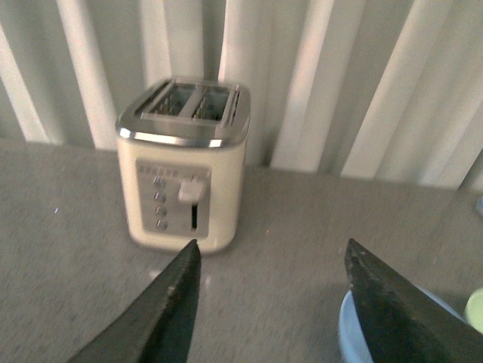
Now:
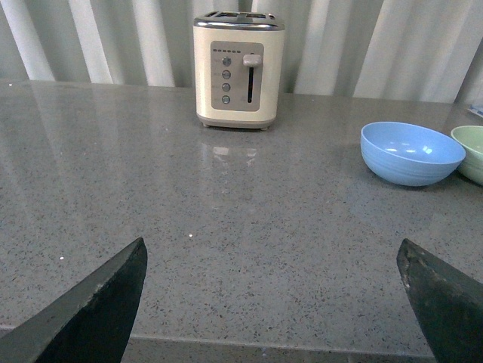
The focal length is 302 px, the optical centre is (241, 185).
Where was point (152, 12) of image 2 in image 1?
[94, 68]
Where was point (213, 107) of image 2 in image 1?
[144, 231]
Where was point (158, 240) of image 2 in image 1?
out of view
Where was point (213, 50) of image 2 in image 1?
[139, 169]
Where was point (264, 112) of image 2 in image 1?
[215, 239]
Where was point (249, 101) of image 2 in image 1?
[193, 230]
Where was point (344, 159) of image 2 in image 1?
[318, 329]
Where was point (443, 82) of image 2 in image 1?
[448, 166]
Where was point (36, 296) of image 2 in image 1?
out of view
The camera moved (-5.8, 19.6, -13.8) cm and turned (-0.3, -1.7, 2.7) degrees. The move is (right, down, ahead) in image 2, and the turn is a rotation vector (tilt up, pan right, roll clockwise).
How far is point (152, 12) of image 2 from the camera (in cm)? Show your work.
In image 1: (94, 68)
Lens distortion: small
With the camera's turn undone = (94, 68) rotated by (0.3, 1.7, -2.7) degrees = (99, 75)
Shift in y = 75 - 12 = 63 px
Pixels from centre = 75 - 185 = -110 px
Depth = (focal length × move down - pixels from centre × move ahead) / shift = (302 × 19.6 - (-110) × (-13.8)) / 63 = (5919.2 - 1518) / 63 = 4401.2 / 63 = 69.9 cm
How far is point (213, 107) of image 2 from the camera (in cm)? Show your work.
In image 1: (144, 231)
Lens distortion: small
With the camera's turn undone = (144, 231) rotated by (0.3, 1.7, -2.7) degrees = (156, 233)
Shift in y = 233 - 107 = 126 px
Pixels from centre = 233 - 185 = 48 px
Depth = (focal length × move down - pixels from centre × move ahead) / shift = (302 × 19.6 - 48 × (-13.8)) / 126 = (5919.2 - (-662.4)) / 126 = 6581.6 / 126 = 52.2 cm
